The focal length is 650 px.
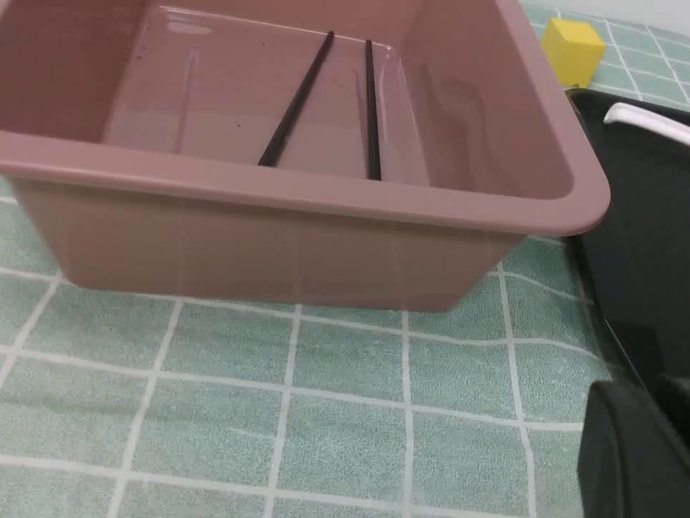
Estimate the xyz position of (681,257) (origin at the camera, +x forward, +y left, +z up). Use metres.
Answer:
(0.345, -0.184, 0.001)

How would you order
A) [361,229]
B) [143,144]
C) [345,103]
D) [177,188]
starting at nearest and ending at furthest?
1. [177,188]
2. [361,229]
3. [143,144]
4. [345,103]

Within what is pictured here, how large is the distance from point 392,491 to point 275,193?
111 millimetres

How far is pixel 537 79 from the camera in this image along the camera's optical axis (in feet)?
0.903

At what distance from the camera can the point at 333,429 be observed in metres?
0.237

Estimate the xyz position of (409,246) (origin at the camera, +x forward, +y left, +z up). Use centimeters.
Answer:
(23.3, -2.3, 0.5)

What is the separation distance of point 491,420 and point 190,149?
19.4 centimetres

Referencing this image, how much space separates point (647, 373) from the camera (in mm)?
256

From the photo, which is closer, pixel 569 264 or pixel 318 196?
pixel 318 196

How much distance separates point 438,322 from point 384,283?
0.039 metres

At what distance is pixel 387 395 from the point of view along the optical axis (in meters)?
0.251

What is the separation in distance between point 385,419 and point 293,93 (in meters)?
0.214

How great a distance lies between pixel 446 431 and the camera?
0.245 metres

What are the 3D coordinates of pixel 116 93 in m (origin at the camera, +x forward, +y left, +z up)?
(0.344, 0.116, 0.084)

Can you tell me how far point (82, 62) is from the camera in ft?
0.982

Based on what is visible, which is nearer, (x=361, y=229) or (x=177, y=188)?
(x=177, y=188)

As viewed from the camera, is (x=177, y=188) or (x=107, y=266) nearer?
(x=177, y=188)

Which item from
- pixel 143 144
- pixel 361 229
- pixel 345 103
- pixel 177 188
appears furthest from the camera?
pixel 345 103

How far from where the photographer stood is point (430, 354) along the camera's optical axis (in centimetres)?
26.9

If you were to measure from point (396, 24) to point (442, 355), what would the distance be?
25.4 centimetres

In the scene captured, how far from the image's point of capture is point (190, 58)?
38.4cm

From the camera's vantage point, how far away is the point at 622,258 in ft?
0.982

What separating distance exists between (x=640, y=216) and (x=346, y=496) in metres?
0.246
